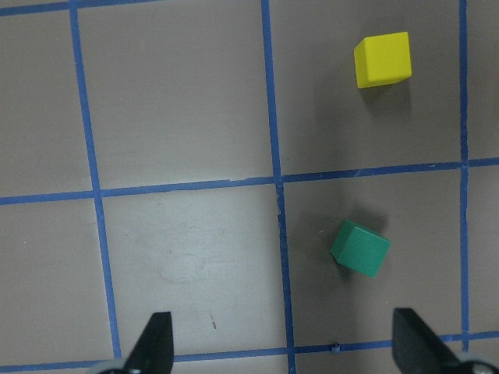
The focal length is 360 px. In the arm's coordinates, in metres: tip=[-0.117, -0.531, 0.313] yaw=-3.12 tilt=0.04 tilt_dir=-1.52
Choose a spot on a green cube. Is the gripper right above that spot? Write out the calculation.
Green cube: at (359, 248)
Going straight down, the gripper lands at: (263, 214)
Gap right in the image: about 0.114 m
Gap up in the image: about -0.036 m
Image right, in the arm's axes = (cos(yaw), sin(yaw)) = (cos(-3.12), sin(-3.12)) = (-1.000, -0.022)
Image up, in the arm's axes = (-sin(yaw), cos(yaw)) = (0.022, -1.000)
Move = gap right * image right + gap up * image up = 0.114 * (-1.000, -0.022) + (-0.036) * (0.022, -1.000) = (-0.115, 0.033) m
Goal = tip + move = (-0.117, -0.531) + (-0.115, 0.033) = (-0.232, -0.498) m
Distance to move = sqrt((-0.115)^2 + 0.033^2) = 0.120 m
Lined up (within 0.02 m)? 0.120 >= 0.02, so no
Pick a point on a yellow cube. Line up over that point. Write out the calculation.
Yellow cube: at (382, 56)
Going straight down, the gripper lands at: (263, 214)
Gap right in the image: about 0.138 m
Gap up in the image: about 0.187 m
Image right, in the arm's axes = (cos(yaw), sin(yaw)) = (cos(-3.12), sin(-3.12)) = (-1.000, -0.022)
Image up, in the arm's axes = (-sin(yaw), cos(yaw)) = (0.022, -1.000)
Move = gap right * image right + gap up * image up = 0.138 * (-1.000, -0.022) + 0.187 * (0.022, -1.000) = (-0.134, -0.190) m
Goal = tip + move = (-0.117, -0.531) + (-0.134, -0.190) = (-0.251, -0.721) m
Distance to move = sqrt((-0.134)^2 + (-0.190)^2) = 0.232 m
Lined up before the move (within 0.02 m)? 0.232 >= 0.02, so no
